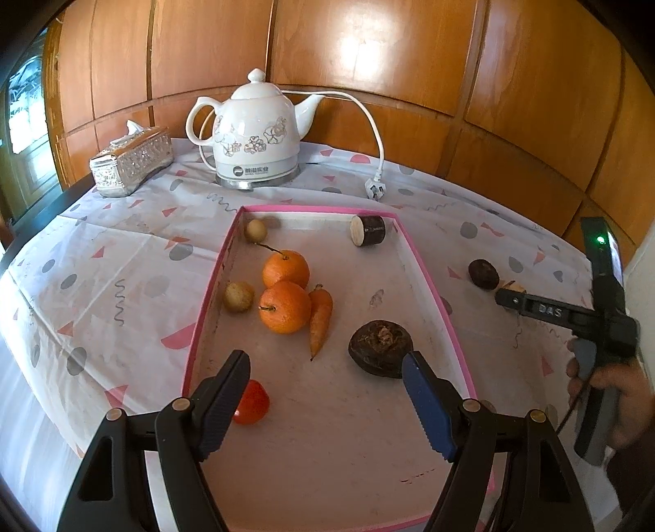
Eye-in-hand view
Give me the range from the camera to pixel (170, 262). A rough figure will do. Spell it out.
twenty-four centimetres
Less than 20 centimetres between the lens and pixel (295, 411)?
yes
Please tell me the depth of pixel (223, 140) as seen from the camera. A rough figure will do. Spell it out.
thirty-one centimetres
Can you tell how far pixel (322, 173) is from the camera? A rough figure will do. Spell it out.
forty-two centimetres
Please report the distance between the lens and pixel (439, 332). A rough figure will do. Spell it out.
nineteen centimetres
